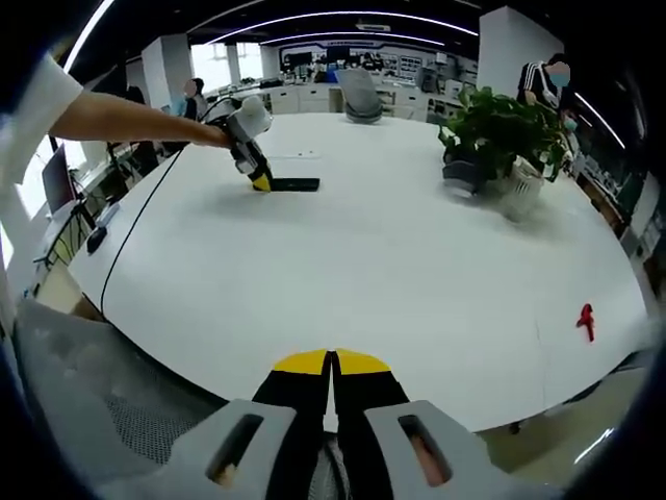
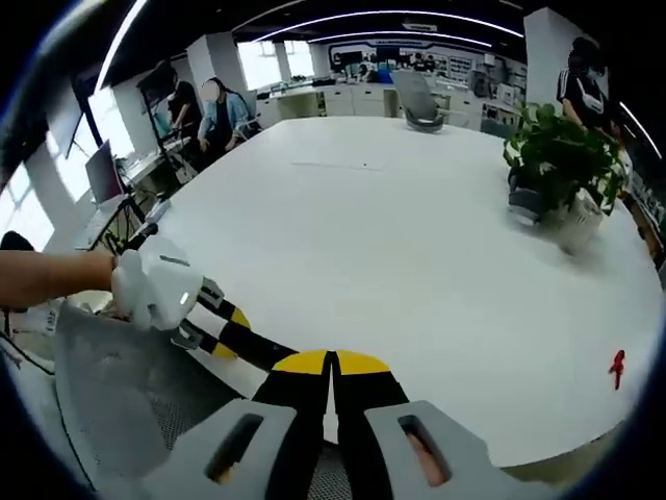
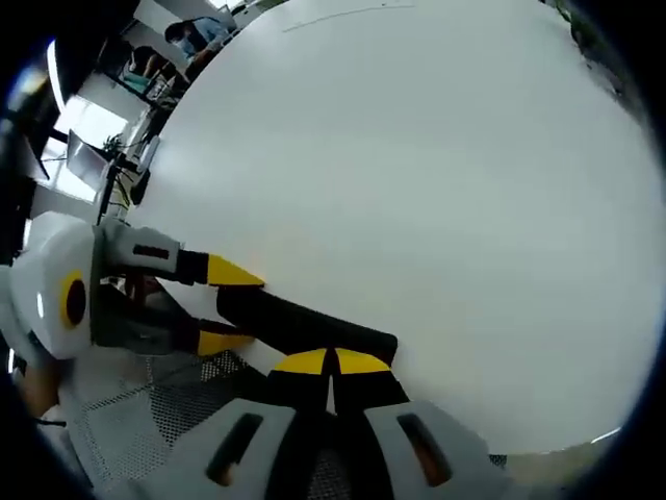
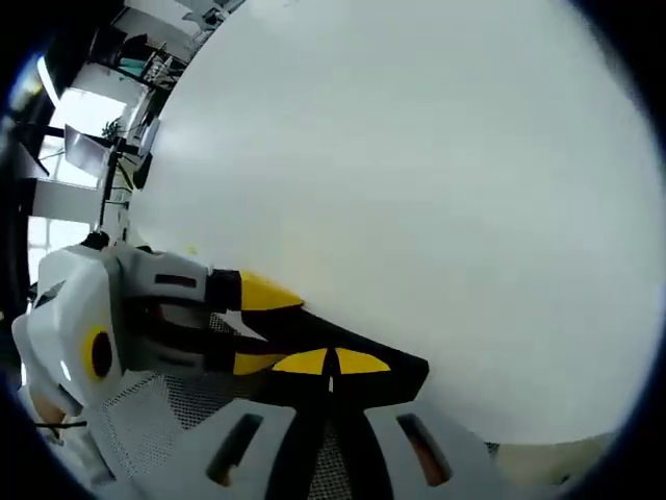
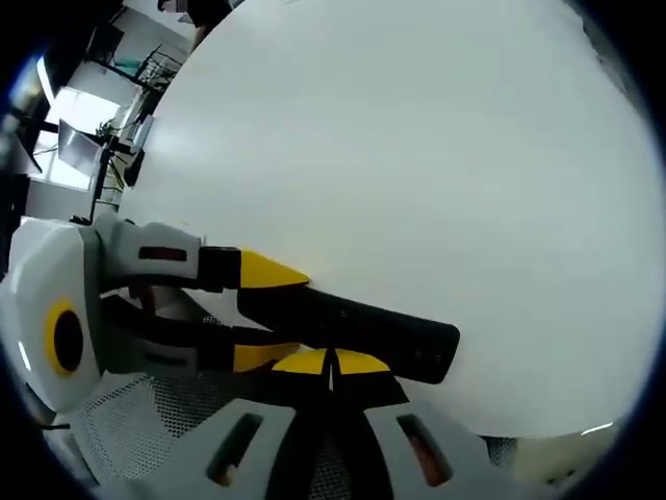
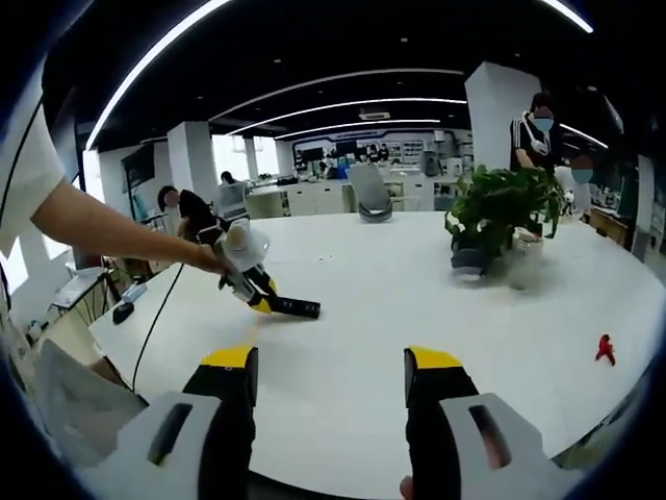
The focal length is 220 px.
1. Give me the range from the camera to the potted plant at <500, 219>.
approx. 16.6 inches
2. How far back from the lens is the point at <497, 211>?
approx. 16.6 inches
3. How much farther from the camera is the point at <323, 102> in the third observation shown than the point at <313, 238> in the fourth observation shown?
1.0 inches
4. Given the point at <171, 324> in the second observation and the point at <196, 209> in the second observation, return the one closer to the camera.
the point at <171, 324> in the second observation
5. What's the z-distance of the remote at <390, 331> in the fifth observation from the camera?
approx. 4.7 inches
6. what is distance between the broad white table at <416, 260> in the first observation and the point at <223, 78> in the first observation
approx. 209.1 inches
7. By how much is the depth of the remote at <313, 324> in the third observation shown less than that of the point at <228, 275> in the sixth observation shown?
8.2 inches
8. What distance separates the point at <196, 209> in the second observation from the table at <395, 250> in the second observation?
approx. 22.4 inches
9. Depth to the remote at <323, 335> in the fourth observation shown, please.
approx. 5.2 inches
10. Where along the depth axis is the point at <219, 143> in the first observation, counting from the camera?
approx. 13.2 inches
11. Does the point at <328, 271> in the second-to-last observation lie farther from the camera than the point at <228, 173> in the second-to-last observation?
no
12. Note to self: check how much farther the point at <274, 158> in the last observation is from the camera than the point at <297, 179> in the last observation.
approx. 46.4 inches
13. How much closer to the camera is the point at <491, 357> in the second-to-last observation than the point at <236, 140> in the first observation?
9.6 inches
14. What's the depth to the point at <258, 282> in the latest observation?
approx. 17.0 inches
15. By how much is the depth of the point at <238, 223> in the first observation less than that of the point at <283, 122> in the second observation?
27.8 inches
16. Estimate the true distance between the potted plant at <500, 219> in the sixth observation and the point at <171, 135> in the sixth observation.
approx. 154.6 inches
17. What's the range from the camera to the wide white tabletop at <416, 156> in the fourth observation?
approx. 5.3 inches
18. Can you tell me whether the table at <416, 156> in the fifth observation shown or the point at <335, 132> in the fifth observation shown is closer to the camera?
the table at <416, 156> in the fifth observation shown
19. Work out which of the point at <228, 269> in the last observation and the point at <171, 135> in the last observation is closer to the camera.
the point at <228, 269> in the last observation
